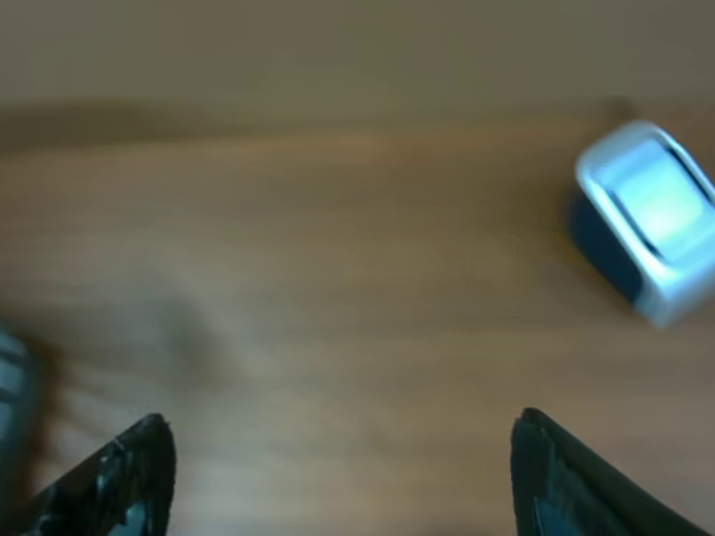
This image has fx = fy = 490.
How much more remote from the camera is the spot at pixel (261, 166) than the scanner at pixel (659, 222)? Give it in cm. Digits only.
15.7
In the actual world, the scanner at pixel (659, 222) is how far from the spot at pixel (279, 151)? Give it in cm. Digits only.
36.6
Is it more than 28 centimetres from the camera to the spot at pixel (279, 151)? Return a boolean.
true
